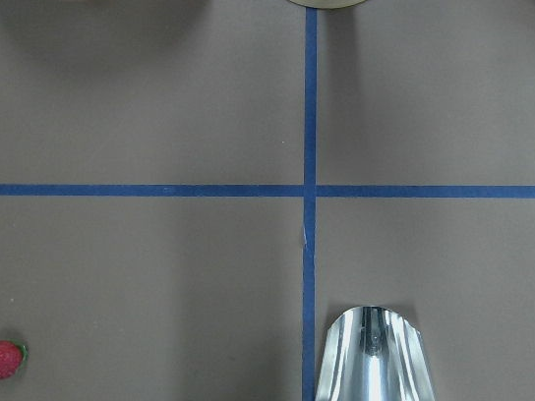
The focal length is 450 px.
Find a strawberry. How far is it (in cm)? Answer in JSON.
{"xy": [4, 356], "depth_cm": 36.8}
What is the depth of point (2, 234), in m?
0.398
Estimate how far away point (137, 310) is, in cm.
38.3
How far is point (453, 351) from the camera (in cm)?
36.2
